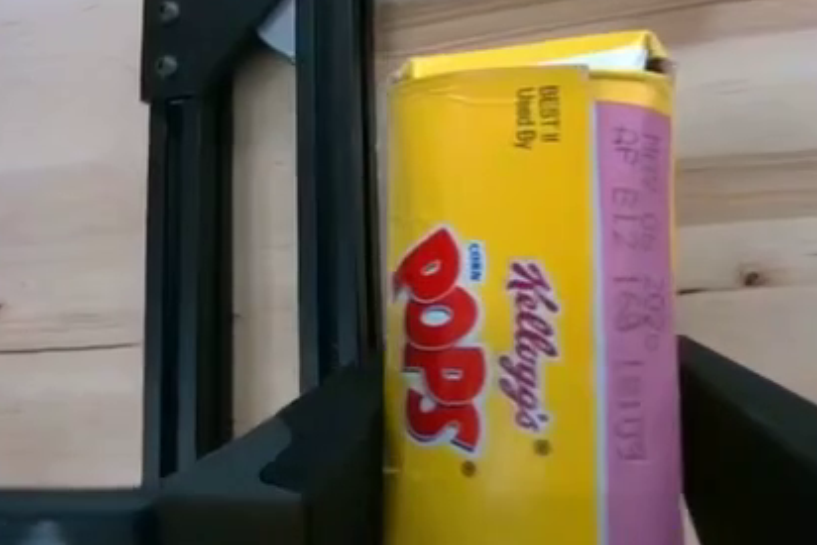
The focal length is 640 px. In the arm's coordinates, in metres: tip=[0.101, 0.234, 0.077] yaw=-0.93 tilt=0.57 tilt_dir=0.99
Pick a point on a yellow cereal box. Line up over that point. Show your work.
Yellow cereal box: pixel (532, 409)
Going straight down, the gripper lands at: (545, 365)
Gap right in the image ≈ 0.004 m
Gap up in the image ≈ -0.005 m
Image right, in the arm's axes = (cos(yaw), sin(yaw)) = (cos(-0.93), sin(-0.93)) = (0.598, -0.802)
Image up, in the arm's axes = (-sin(yaw), cos(yaw)) = (0.802, 0.598)
Move = gap right × image right + gap up × image up = 0.004 × (0.598, -0.802) + (-0.005) × (0.802, 0.598) = (-0.002, -0.006) m
Goal = tip + move = (0.101, 0.234) + (-0.002, -0.006) = (0.099, 0.228) m
Distance to move = √((-0.002)² + (-0.006)²) = 0.006 m
Lined up already (within 0.02 m)? 0.006 < 0.02, so yes
